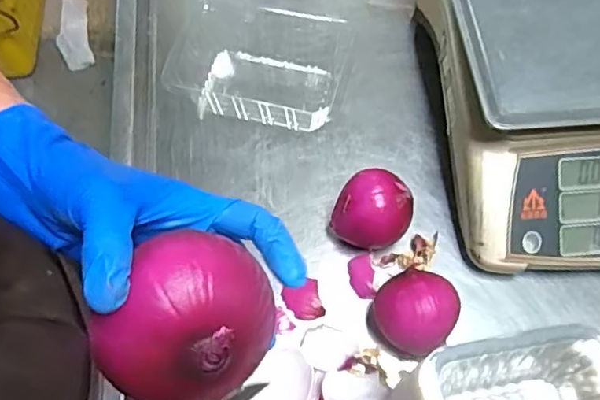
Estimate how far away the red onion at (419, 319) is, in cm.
48.2
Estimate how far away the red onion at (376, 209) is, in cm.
51.4
